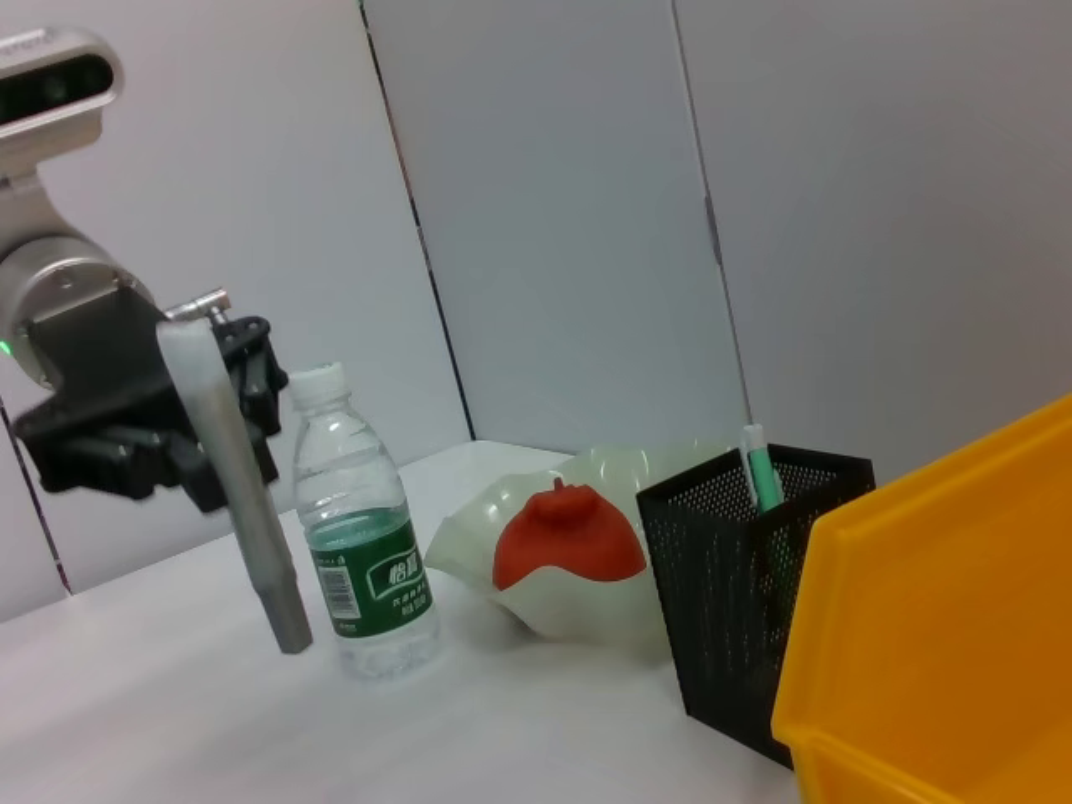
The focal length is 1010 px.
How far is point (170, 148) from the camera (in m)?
0.890
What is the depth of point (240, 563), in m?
0.840
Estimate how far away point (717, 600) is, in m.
0.420
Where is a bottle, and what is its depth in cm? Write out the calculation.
Position in the image: (347, 484)
Opposite edges: (311, 370), (402, 673)
Span in pixels = sqrt((402 - 311)**2 + (673 - 370)**2) = 316 px
Actual span ~ 17.8 cm
Depth = focal length * actual span / span in pixels = 1010 * 17.8 / 316 = 56.9 cm
